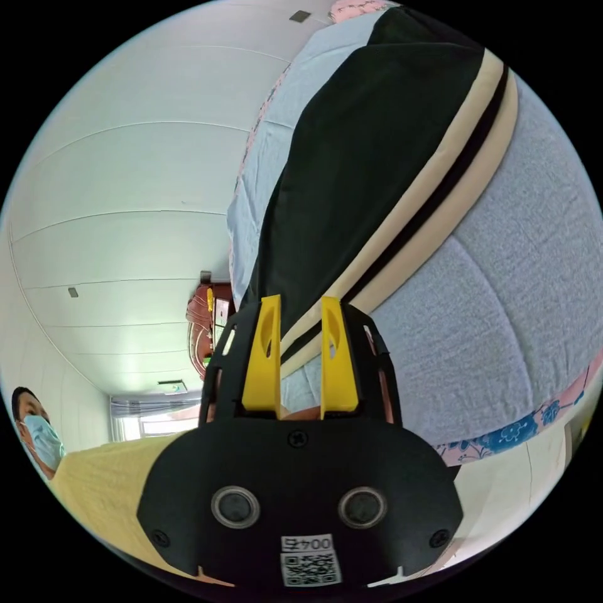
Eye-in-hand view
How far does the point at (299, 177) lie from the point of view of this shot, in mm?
220
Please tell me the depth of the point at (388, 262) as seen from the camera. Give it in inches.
4.9
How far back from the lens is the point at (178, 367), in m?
1.835
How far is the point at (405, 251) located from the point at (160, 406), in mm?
3899
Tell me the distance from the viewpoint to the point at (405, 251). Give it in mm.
114
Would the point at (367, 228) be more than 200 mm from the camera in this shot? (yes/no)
No
